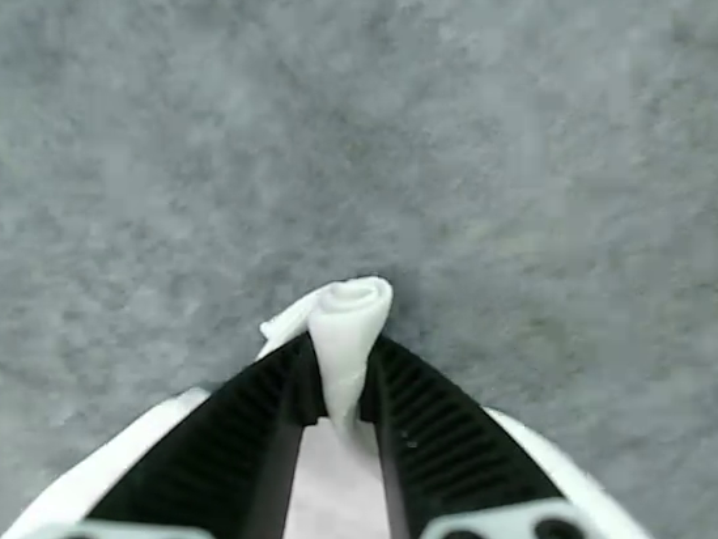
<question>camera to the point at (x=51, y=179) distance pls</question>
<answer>Close to 9.8 centimetres.</answer>
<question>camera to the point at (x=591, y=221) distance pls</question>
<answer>Close to 9.5 centimetres.</answer>
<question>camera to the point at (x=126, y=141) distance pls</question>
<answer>Close to 9.4 centimetres.</answer>
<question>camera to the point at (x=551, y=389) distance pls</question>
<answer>Close to 11.6 centimetres.</answer>
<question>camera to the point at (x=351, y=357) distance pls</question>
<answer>Close to 11.4 centimetres.</answer>
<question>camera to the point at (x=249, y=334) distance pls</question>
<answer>Close to 11.4 centimetres.</answer>
